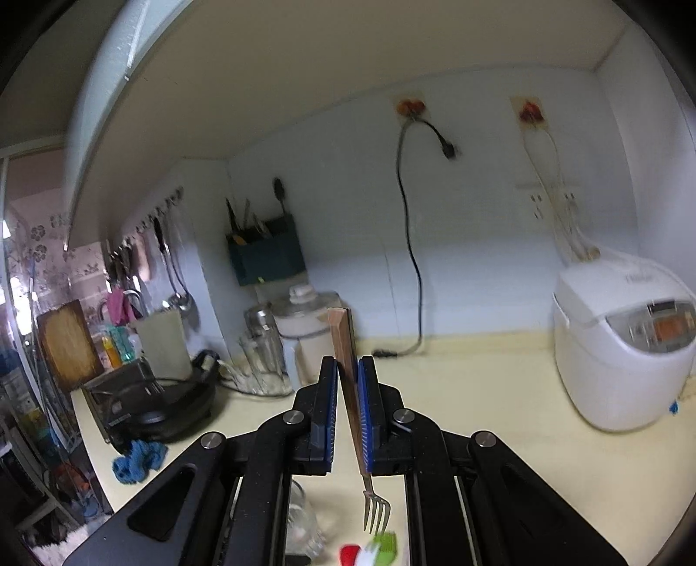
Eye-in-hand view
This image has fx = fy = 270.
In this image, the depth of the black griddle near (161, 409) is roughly 42.4 cm.
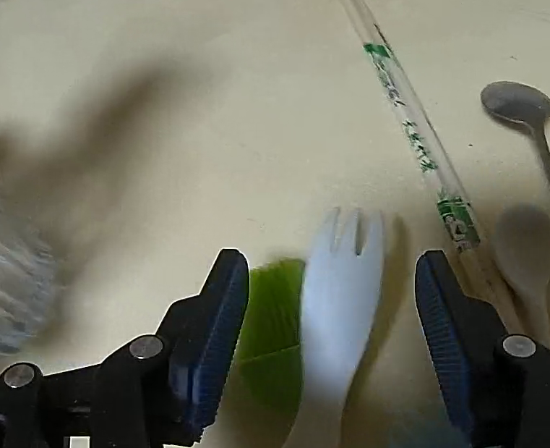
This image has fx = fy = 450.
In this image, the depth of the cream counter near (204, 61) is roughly 22.5 cm.
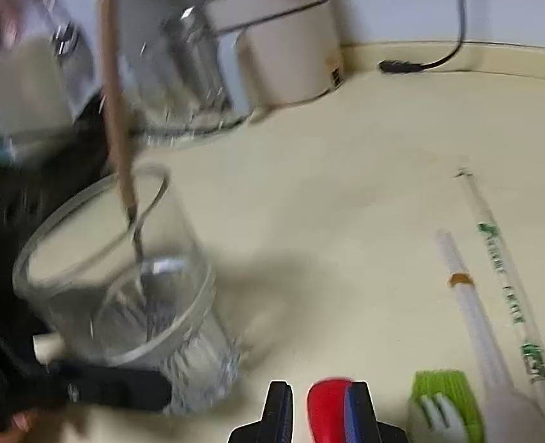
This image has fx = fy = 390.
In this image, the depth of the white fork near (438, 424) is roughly 12.6 cm.
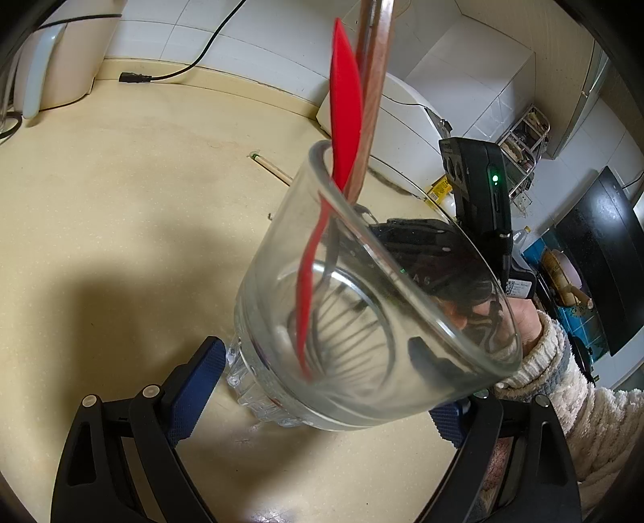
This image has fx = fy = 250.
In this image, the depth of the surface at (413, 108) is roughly 35.3 cm.
